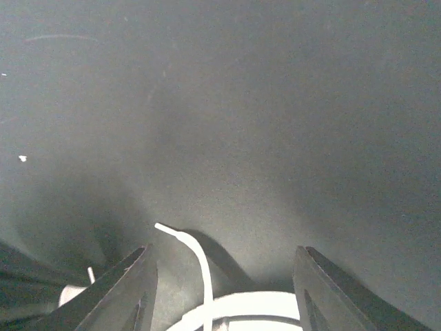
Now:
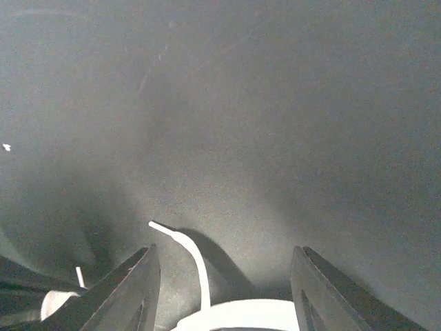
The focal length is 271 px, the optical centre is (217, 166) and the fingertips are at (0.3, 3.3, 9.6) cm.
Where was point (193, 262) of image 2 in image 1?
[196, 260]
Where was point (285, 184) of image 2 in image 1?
[284, 186]
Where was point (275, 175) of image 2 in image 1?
[273, 177]
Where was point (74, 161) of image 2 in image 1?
[84, 169]
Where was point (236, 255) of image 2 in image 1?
[236, 252]
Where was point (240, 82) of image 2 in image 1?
[240, 94]
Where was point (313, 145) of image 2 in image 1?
[307, 149]
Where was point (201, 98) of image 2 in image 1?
[204, 110]
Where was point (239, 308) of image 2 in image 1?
[241, 300]
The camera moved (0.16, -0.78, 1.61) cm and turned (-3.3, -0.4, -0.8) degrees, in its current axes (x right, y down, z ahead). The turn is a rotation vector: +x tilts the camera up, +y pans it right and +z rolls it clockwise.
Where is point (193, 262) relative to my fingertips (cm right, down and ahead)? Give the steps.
Same point in image 1: (196, 260)
Lens distortion: small
Corrected for the turn = (196, 260) rotated by (3.3, 0.4, 0.8) degrees = (197, 243)
Disparity in y = 243 - 262 = -19 px
Pixels from centre = 243 - 166 = 77 px
Depth = (focal length * move down - pixels from centre * move ahead) / disparity = (271 * (-0.78) - 77 * 1.61) / (-19) = (-211.38 - 123.97) / (-19) = -335.35 / (-19) = 17.7 cm
Right of the camera = (x - centre x) * depth / focal length = (193 - 217) * 17.7 / 271 = -1.6 cm
Down from the camera = (y - centre y) * depth / focal length = (262 - 166) * 17.7 / 271 = 6.3 cm
Offset = (right, down, depth) - fingertips = (-1.6, 6.3, 17.7) - (0.3, 3.3, 9.6) = (-1.9, 3.0, 8.1) cm
Would the fingertips close on that exact spot? no
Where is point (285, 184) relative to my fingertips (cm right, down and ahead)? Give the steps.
Same point in image 1: (284, 186)
Lens distortion: small
Corrected for the turn = (284, 186) rotated by (3.3, 0.4, 0.8) degrees = (286, 171)
Disparity in y = 171 - 184 = -13 px
Pixels from centre = 171 - 166 = 5 px
Depth = (focal length * move down - pixels from centre * move ahead) / disparity = (271 * (-0.78) - 5 * 1.61) / (-13) = (-211.38 - 8.05) / (-13) = -219.43 / (-13) = 16.9 cm
Right of the camera = (x - centre x) * depth / focal length = (285 - 217) * 16.9 / 271 = 4.2 cm
Down from the camera = (y - centre y) * depth / focal length = (184 - 166) * 16.9 / 271 = 1.1 cm
Offset = (right, down, depth) - fingertips = (4.2, 1.1, 16.9) - (0.3, 3.3, 9.6) = (3.9, -2.2, 7.3) cm
Would the fingertips close on that exact spot? no
